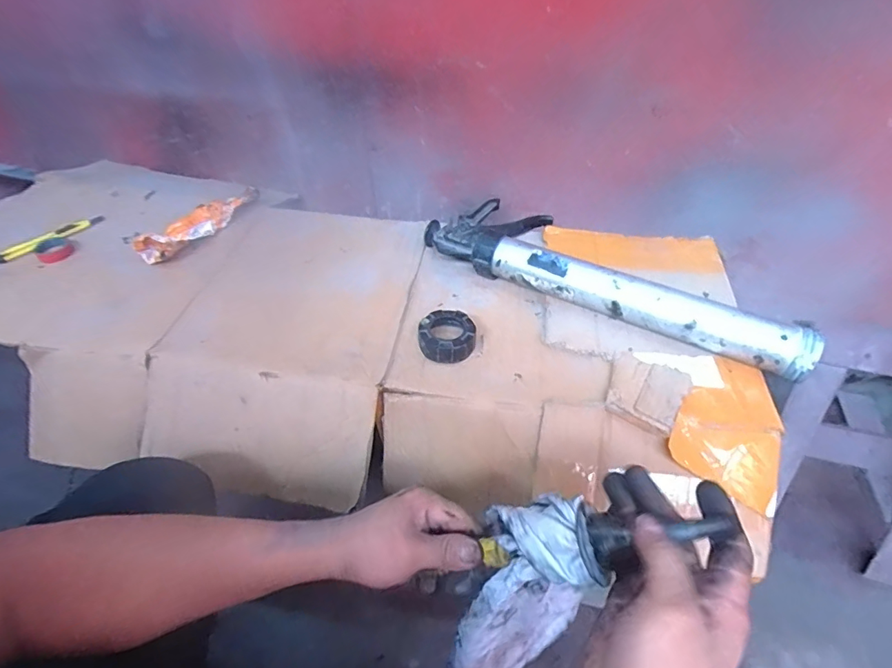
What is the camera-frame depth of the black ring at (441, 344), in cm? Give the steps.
Edges: (417, 336), (476, 336)
Real size across the line of sight ~ 6.9 cm
Apparent size = 476 - 417 = 59 px
Focal length ~ 470 px
Depth = focal length * real size / apparent size = 470 * 6.9 / 59 = 55.0 cm
